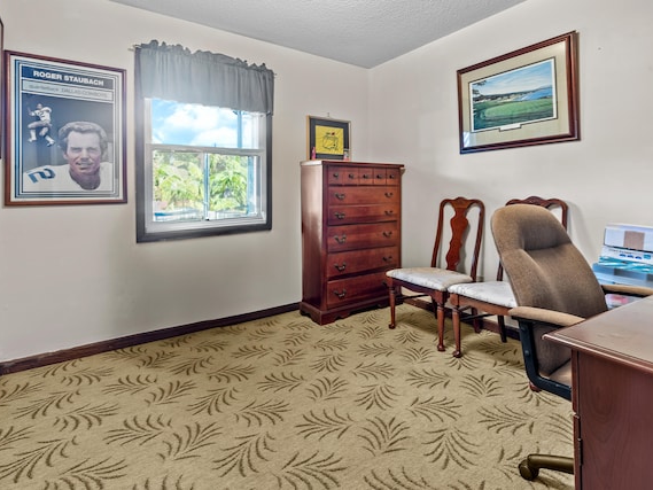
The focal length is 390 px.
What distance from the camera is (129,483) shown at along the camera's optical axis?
151cm

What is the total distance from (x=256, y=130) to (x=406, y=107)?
1.51 m

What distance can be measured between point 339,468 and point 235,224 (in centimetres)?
231

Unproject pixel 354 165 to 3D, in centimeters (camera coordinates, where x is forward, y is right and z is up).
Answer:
(351, 25, 72)

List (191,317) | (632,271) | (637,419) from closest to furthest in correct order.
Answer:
(637,419) → (632,271) → (191,317)

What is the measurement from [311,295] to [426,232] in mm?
1291

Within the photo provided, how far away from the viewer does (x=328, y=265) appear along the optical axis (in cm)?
342

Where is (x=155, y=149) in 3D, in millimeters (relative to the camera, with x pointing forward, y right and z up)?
(3033, -1349, 751)

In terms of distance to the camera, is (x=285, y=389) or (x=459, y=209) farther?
(x=459, y=209)

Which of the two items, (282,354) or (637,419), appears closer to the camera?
(637,419)

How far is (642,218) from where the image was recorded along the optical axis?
2391 millimetres

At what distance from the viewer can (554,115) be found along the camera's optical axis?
2.74 metres

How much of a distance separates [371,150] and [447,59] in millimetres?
1191

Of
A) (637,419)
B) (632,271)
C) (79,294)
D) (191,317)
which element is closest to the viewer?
(637,419)

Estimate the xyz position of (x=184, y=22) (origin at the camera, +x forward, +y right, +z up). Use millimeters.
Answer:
(3052, -1129, 1765)

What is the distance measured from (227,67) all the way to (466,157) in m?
2.18

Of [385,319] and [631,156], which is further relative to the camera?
[385,319]

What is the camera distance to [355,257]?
3583mm

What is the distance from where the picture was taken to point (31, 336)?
2561mm

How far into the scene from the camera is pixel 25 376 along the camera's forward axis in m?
2.43

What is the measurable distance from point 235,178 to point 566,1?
9.16 feet

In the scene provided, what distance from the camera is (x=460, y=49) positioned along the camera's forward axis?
11.0ft

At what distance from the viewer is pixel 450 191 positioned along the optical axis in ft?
11.7
